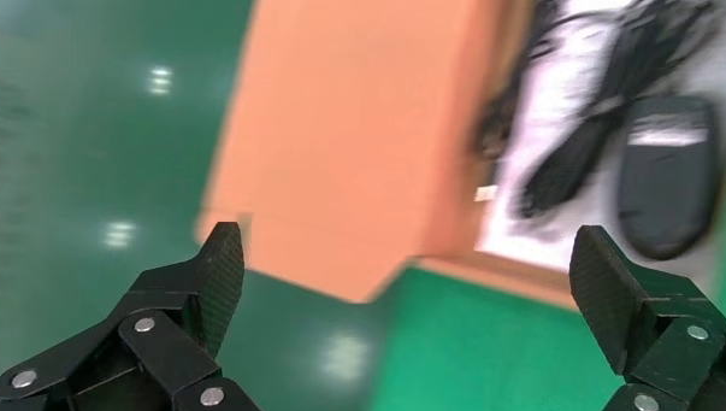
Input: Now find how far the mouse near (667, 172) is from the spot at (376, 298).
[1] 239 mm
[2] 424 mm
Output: [1] 239 mm
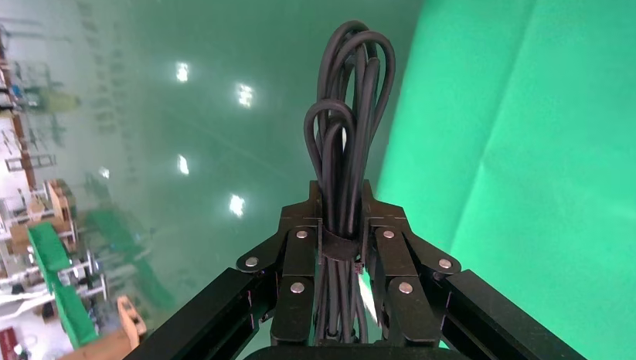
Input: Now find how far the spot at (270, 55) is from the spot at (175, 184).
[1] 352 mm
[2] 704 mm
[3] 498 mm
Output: [3] 498 mm
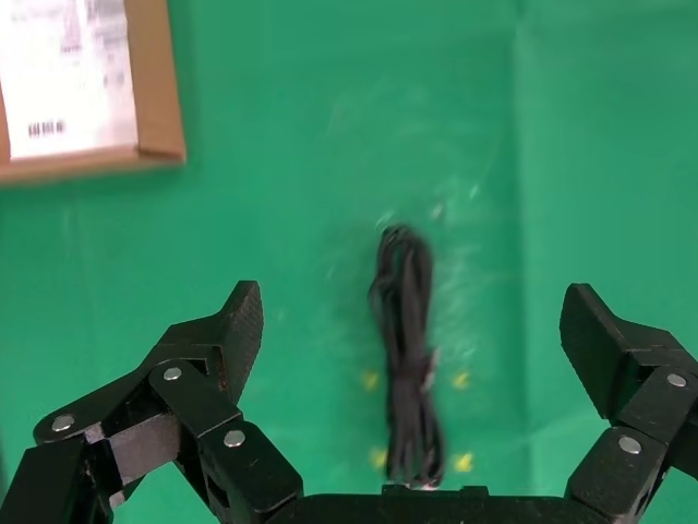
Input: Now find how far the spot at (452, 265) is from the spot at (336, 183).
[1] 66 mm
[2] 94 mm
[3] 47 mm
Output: [2] 94 mm
